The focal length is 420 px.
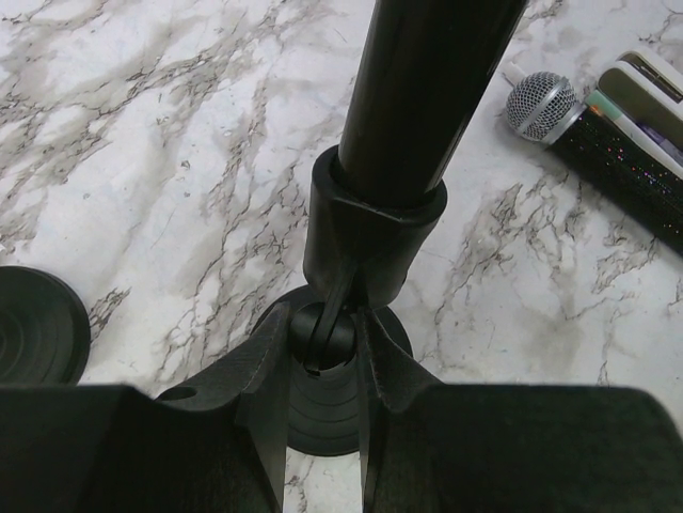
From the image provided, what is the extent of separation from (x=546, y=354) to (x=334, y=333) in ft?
0.754

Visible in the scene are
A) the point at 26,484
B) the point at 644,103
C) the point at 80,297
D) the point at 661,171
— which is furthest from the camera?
the point at 644,103

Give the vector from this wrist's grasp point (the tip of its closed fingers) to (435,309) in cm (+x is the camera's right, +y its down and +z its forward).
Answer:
(7.2, 1.6, 15.4)

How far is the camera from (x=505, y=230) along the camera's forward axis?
32.4 cm

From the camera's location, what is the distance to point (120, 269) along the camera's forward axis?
294 millimetres

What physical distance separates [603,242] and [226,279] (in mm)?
291

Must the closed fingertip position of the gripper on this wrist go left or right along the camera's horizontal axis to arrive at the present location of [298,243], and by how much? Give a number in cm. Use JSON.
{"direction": "left", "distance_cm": 2.8}

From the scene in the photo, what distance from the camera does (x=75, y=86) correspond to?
1.092ft

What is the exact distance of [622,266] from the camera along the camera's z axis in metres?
0.323

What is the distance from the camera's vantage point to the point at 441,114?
9.8 centimetres

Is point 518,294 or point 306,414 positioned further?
point 518,294

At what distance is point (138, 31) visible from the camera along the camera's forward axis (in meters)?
0.351

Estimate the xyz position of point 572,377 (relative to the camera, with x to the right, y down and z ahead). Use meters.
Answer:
(0.163, 0.083, 0.296)

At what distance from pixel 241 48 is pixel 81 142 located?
15.0 cm

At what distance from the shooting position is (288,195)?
319 mm

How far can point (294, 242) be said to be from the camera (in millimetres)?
309

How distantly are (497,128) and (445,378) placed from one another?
210 millimetres

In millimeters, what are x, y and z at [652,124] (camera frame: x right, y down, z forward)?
(259, -115, 348)

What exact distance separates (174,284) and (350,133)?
227 mm

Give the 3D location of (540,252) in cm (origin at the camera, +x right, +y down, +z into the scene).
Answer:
(15.1, -0.7, 32.1)

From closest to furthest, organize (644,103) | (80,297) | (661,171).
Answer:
(80,297), (661,171), (644,103)

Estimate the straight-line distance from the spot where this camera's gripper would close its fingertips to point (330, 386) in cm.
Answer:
12.8

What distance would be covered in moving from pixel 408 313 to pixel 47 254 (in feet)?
0.853

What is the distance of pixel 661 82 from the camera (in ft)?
1.119

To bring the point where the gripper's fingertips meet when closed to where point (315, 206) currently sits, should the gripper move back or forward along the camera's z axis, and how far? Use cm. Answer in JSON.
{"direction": "back", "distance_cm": 2.5}

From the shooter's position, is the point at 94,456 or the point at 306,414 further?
the point at 306,414
